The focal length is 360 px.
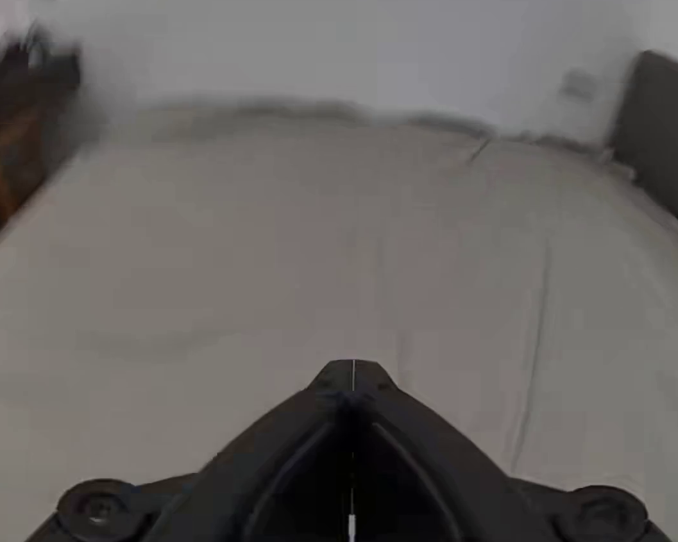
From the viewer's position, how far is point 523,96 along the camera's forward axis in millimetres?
1166

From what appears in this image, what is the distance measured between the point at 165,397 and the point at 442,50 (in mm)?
1271

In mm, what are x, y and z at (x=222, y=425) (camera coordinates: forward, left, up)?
(447, 153, -209)

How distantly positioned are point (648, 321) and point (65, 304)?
1143 mm

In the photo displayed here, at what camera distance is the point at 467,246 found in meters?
0.748

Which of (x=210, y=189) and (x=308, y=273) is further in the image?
(x=210, y=189)

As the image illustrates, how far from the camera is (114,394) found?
453 mm

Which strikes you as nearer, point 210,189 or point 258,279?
point 258,279

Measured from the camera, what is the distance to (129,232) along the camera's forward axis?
28.03 inches

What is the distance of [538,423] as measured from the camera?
1.497 ft

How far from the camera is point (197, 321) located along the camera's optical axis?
0.570 m

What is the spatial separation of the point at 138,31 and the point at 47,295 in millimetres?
1029

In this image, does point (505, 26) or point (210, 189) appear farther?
point (505, 26)

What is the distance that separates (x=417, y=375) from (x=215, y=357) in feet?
0.976

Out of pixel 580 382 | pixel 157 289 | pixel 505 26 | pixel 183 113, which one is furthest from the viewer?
pixel 183 113

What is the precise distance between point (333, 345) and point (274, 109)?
100.8 centimetres

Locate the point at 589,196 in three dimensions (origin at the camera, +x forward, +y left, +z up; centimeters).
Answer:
(96.3, -79.8, 20.9)

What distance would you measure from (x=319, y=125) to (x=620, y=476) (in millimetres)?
1244

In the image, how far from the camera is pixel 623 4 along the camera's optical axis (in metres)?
0.841

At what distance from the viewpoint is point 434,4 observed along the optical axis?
95.6cm

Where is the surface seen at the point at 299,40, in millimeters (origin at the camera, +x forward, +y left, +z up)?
(1060, 143, 772)

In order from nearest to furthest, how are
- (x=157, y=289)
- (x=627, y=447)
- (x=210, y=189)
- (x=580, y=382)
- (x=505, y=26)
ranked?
(x=627, y=447)
(x=580, y=382)
(x=157, y=289)
(x=210, y=189)
(x=505, y=26)

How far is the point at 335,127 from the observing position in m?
1.187
